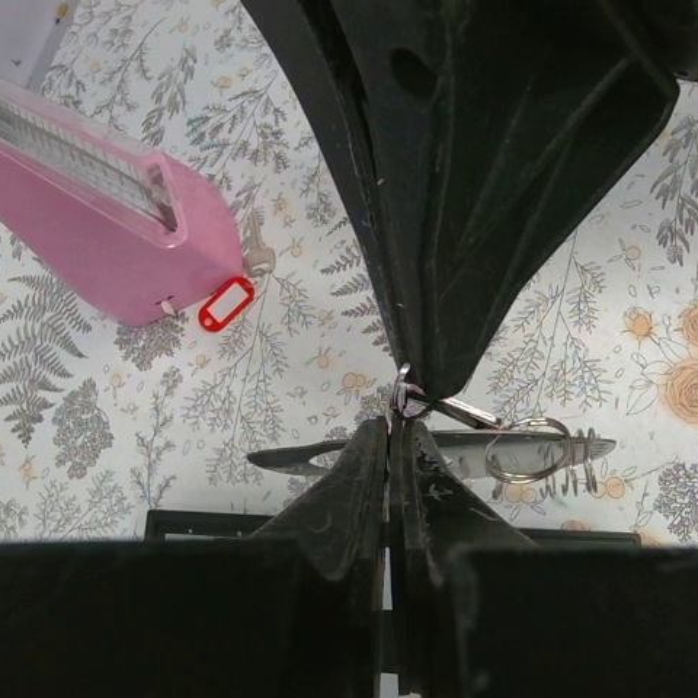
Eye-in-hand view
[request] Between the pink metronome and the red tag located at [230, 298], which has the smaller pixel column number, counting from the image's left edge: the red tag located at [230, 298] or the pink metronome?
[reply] the pink metronome
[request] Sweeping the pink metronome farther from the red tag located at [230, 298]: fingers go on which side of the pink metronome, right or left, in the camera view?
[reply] right
